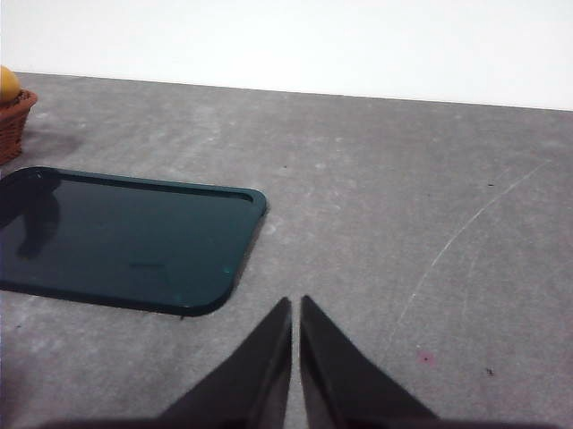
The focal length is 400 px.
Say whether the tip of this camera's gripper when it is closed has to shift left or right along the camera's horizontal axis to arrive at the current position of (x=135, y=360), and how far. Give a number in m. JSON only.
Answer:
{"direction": "left", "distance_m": 0.096}

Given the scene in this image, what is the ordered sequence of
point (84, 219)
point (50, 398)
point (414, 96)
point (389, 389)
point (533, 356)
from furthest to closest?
point (414, 96), point (84, 219), point (533, 356), point (50, 398), point (389, 389)

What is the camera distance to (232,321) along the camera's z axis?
10.63 inches

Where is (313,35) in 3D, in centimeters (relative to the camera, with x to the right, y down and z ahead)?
(3.2, -28.1, 63.8)

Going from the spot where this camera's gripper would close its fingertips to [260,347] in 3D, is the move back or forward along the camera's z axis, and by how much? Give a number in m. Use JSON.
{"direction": "back", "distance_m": 0.033}

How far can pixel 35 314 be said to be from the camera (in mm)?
271

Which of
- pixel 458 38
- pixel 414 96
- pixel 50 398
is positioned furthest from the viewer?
pixel 414 96

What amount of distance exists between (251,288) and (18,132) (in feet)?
1.145

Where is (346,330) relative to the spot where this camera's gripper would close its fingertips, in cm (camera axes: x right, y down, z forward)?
(3.4, 4.8, 14.3)

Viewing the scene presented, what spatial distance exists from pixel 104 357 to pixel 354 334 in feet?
0.507

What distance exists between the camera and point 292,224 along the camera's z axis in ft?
1.195

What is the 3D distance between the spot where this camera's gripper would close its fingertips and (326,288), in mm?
178

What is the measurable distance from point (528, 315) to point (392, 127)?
34.7cm

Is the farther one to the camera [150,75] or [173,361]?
[150,75]

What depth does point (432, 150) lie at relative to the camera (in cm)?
50.6

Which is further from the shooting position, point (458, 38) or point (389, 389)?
point (458, 38)

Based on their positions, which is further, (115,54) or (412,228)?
(115,54)

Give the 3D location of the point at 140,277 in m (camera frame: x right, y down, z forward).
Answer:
(-0.113, 0.047, 0.298)

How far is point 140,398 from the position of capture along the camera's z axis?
0.732 ft

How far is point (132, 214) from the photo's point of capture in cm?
36.7

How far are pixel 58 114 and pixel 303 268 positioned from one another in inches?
18.37

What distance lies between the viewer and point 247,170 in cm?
45.1

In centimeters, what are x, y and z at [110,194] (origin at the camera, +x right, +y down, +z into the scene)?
(-17.9, -1.9, 39.6)

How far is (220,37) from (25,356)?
56.4cm

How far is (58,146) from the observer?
19.30 inches

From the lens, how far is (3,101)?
0.412 m

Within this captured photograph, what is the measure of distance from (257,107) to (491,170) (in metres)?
0.343
